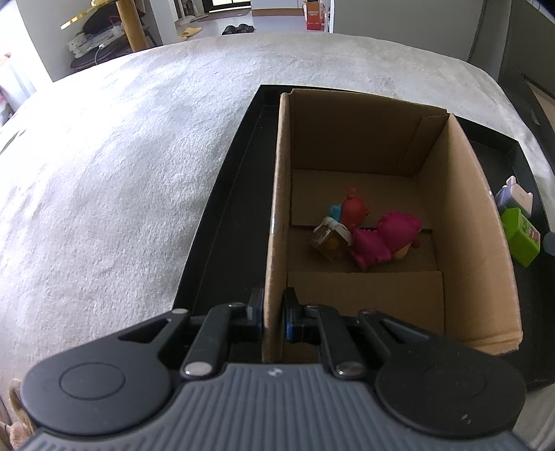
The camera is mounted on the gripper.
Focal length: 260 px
Tell me the distance from the camera to the cardboard box near (458,208).

~6.3 inches

Report the depth difference of the point at (162,202) with respect to the point at (434,165).

~2.3 inches

the point at (266,312) or the point at (252,174) nearer to camera

the point at (266,312)

